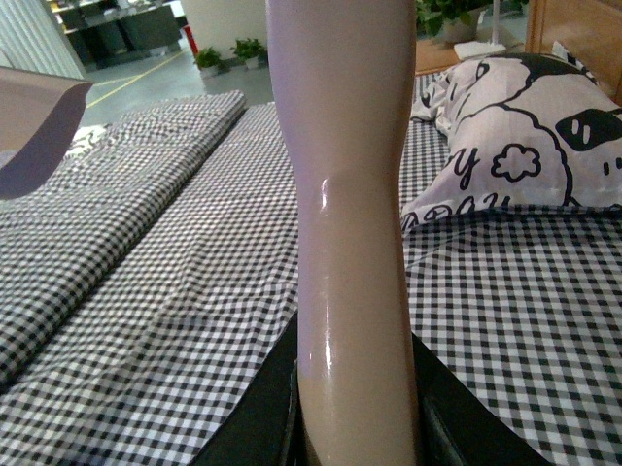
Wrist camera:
Say whether the surface at x=447, y=88 is located less than 50in from the camera that shot this. Write 1 for yes and 0 for no. -> 1
Which is the more distant of the surface at x=366, y=447 and the spot at x=350, y=194? -> the spot at x=350, y=194
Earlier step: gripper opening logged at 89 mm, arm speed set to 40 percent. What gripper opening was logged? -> The logged gripper opening was 89 mm.
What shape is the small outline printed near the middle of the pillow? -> It is shaped like a simple flower.
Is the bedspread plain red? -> No, it's checkered.
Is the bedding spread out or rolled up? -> Spread out
